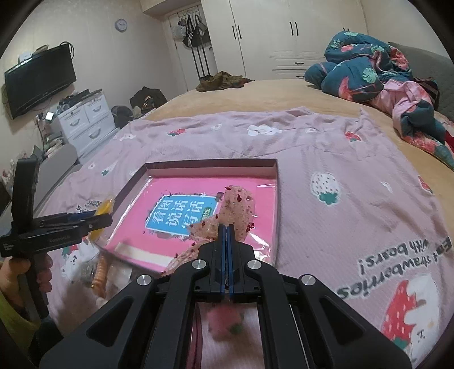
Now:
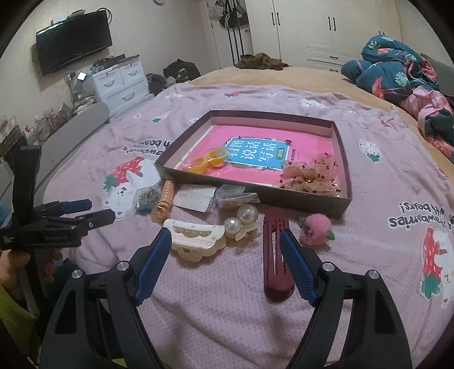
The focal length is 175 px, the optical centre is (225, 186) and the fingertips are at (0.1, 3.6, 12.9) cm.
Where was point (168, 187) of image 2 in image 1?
[100, 263]
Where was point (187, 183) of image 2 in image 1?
[116, 259]
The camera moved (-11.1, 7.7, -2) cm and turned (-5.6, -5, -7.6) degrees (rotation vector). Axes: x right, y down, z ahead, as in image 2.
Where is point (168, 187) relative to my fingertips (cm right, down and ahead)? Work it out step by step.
Match in image 1: (100, 263)
Lens distortion: too large to triangulate
Depth: about 26.0 cm
Right of the camera: about -8.8 cm
Down from the camera: about 0.2 cm
Offset = (right, down, depth) - fingertips = (-8.8, 0.2, 26.0) - (0.1, 3.6, 12.9) = (-8.9, -3.4, 13.1) cm
Is that point where the fingertips would close? no
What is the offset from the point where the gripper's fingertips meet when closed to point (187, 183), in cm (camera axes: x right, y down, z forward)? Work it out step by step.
Match in image 1: (116, 259)
Lens distortion: too large to triangulate
Depth: about 26.9 cm
Right of the camera = (x - centre x) * depth / focal length = (187 - 225) * 26.9 / 175 = -5.8 cm
Down from the camera = (y - centre y) * depth / focal length = (183 - 186) * 26.9 / 175 = -0.5 cm
Offset = (right, down, depth) - fingertips = (-5.8, -0.5, 26.9) - (0.1, 3.6, 12.9) = (-5.9, -4.1, 14.0) cm
Is that point where the fingertips would close? no
